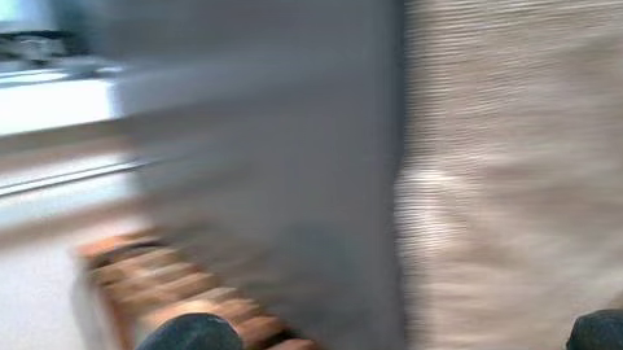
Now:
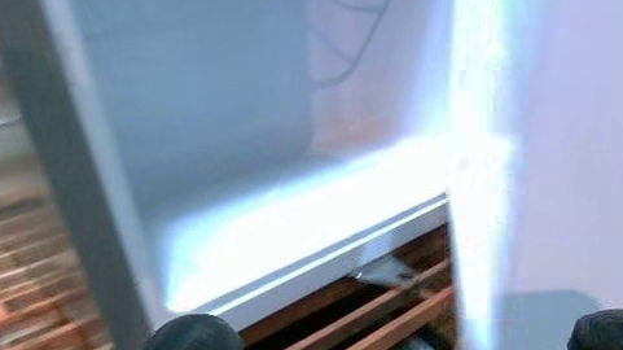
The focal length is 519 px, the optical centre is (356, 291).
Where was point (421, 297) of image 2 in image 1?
out of view
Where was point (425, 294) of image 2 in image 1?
out of view
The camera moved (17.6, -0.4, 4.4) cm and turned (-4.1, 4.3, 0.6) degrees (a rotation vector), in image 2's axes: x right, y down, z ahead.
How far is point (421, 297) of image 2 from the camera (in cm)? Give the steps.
Same point in image 1: out of view, so can't triangulate
Depth ≈ 41.8 cm
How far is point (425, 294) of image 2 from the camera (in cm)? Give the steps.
Same point in image 1: out of view, so can't triangulate
Depth ≈ 41.8 cm
